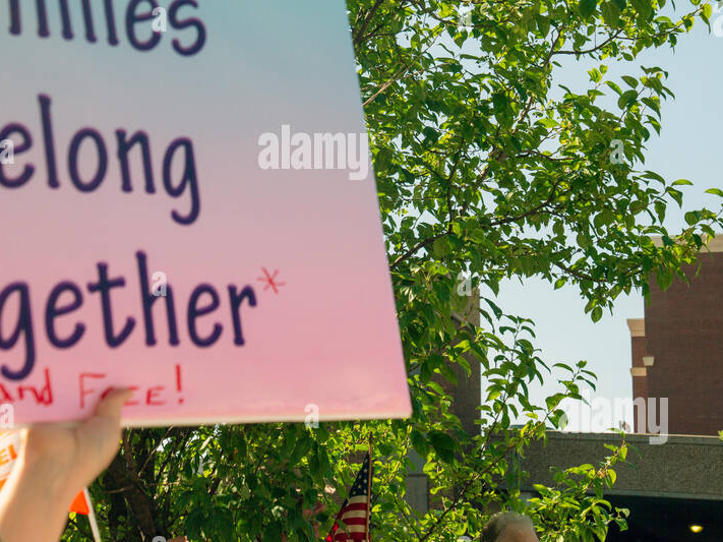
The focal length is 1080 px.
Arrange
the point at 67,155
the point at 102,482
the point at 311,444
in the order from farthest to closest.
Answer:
the point at 102,482 → the point at 311,444 → the point at 67,155

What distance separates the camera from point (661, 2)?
650 centimetres

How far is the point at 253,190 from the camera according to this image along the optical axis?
1.97 meters

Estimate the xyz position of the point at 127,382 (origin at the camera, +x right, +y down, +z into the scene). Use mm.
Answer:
(-382, 182, 1758)

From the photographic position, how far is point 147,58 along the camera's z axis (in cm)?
194

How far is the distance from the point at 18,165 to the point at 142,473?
450cm

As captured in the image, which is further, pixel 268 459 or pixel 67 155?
pixel 268 459

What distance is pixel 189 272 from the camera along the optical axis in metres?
1.86

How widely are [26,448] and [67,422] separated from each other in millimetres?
72

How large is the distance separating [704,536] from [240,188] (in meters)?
34.6

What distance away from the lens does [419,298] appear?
215 inches

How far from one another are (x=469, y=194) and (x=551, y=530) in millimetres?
2355

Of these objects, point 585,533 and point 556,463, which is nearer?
point 585,533

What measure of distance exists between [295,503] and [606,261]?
2.84m

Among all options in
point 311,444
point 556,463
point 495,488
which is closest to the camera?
point 311,444

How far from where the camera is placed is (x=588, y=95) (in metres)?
6.53

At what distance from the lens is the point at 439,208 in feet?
20.2

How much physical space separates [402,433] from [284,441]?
1.42 meters

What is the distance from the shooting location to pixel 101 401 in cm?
172

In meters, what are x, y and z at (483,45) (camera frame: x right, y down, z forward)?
(0.70, -1.30, 6.15)

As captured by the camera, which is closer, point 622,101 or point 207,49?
point 207,49

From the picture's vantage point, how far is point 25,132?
1.77m

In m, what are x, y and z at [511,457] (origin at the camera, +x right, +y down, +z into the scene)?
(0.94, 1.16, 6.89)
